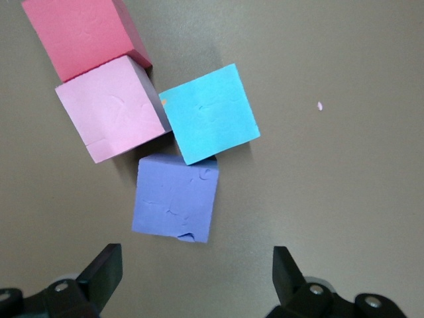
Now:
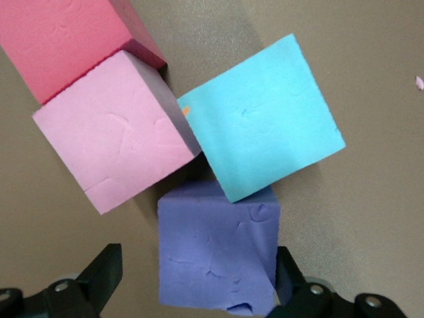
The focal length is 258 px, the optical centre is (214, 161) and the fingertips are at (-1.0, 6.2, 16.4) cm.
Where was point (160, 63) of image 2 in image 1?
[147, 64]
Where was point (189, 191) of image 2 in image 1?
[160, 158]
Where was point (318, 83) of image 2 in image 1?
[248, 95]
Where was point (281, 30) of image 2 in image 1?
[235, 55]
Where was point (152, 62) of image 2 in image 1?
[142, 63]
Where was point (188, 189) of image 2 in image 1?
[160, 156]
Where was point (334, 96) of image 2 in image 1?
[265, 106]
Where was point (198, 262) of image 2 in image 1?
[162, 203]
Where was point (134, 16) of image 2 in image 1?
[133, 29]
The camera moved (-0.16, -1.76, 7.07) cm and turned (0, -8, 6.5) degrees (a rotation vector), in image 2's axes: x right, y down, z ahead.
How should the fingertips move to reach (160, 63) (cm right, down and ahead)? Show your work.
In image 1: (147, 64)
Lens distortion: small
Without the rotation = (147, 64) rotated by (0, 8, -6.5) degrees = (174, 73)
Parallax in x = 174 − 160 = 14 px
Pixels from centre = 174 − 214 = -40 px
Depth = (focal length × move right − pixels from centre × move ahead) ÷ parallax = (258 × (-0.16) − (-40) × 7.07) ÷ 14 = (-41.28 − (-282.8)) ÷ 14 = 241.52 ÷ 14 = 17.3 cm
Right of the camera = (x − centre x) × depth ÷ focal length = (160 − 214) × 17.3 ÷ 258 = -3.6 cm
Down from the camera = (y − centre y) × depth ÷ focal length = (63 − 161) × 17.3 ÷ 258 = -6.6 cm
Offset = (right, down, depth) − fingertips = (-3.6, -6.6, 17.3) − (-1.0, 6.2, 16.4) = (-2.6, -12.8, 0.9) cm
If I closed now, would that point be between the fingertips? no
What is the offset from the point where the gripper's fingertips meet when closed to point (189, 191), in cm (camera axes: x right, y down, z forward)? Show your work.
In image 1: (160, 158)
Lens distortion: small
Without the rotation = (160, 158) rotated by (0, 8, -6.5) degrees = (197, 162)
Parallax in y = 162 − 191 = -29 px
Pixels from centre = 162 − 161 = 1 px
Depth = (focal length × move down − pixels from centre × move ahead) ÷ parallax = (258 × (-1.76) − 1 × 7.07) ÷ (-29) = (-454.08 − 7.07) ÷ (-29) = -461.15 ÷ (-29) = 15.9 cm
Right of the camera = (x − centre x) × depth ÷ focal length = (189 − 214) × 15.9 ÷ 258 = -1.5 cm
Down from the camera = (y − centre y) × depth ÷ focal length = (191 − 161) × 15.9 ÷ 258 = 1.8 cm
Offset = (right, down, depth) − fingertips = (-1.5, 1.8, 15.9) − (-1.0, 6.2, 16.4) = (-0.5, -4.4, -0.5) cm
If I closed now, would that point be between the fingertips? no
